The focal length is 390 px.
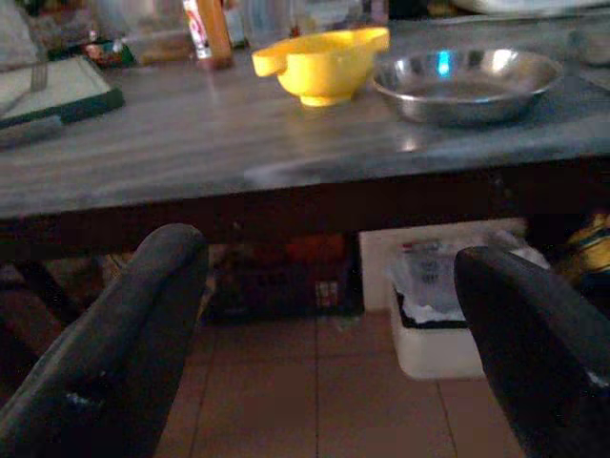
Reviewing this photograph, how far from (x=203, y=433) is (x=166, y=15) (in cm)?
84.7

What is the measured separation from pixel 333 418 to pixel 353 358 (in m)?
0.155

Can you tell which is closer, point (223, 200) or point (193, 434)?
point (223, 200)

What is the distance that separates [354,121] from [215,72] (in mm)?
310

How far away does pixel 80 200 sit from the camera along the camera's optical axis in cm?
30.6

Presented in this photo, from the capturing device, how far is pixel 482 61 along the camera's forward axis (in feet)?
1.208

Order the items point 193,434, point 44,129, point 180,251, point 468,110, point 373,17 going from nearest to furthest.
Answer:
1. point 180,251
2. point 468,110
3. point 44,129
4. point 373,17
5. point 193,434

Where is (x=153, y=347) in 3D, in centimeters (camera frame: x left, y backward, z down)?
(2.6, -6.6, 2.1)

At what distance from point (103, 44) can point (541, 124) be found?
0.714m

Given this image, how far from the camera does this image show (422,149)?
0.292 metres

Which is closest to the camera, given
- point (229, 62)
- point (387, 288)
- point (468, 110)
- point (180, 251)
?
point (180, 251)

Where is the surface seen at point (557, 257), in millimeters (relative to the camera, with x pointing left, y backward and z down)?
(-563, -868, 67)

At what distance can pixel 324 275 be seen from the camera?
39.71 inches

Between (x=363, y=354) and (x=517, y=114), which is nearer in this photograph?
(x=517, y=114)

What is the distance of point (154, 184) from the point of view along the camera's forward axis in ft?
0.998

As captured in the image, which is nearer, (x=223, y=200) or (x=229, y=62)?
(x=223, y=200)

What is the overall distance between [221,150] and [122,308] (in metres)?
0.288

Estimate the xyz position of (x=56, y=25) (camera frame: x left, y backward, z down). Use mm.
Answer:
(473, -727, -381)

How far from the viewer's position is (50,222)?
12.44 inches

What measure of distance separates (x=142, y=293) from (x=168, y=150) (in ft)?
1.030

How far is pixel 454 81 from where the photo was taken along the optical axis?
14.61 inches

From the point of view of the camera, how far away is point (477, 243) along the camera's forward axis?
84.0 cm

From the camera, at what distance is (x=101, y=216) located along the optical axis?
12.27 inches
